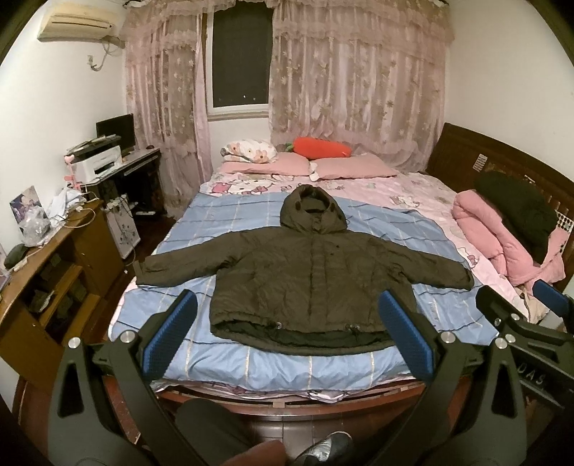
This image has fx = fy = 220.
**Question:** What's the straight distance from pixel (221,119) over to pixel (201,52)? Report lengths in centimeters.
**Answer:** 68.9 centimeters.

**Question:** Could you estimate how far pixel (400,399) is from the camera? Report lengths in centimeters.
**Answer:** 48.6 centimeters.

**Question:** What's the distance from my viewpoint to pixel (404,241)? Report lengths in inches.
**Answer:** 33.7 inches.

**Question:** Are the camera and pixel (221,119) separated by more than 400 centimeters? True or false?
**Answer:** False.

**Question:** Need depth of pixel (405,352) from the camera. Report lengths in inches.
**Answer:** 2.9 inches.

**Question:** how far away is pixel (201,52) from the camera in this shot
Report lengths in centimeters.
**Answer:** 134.1 centimeters.

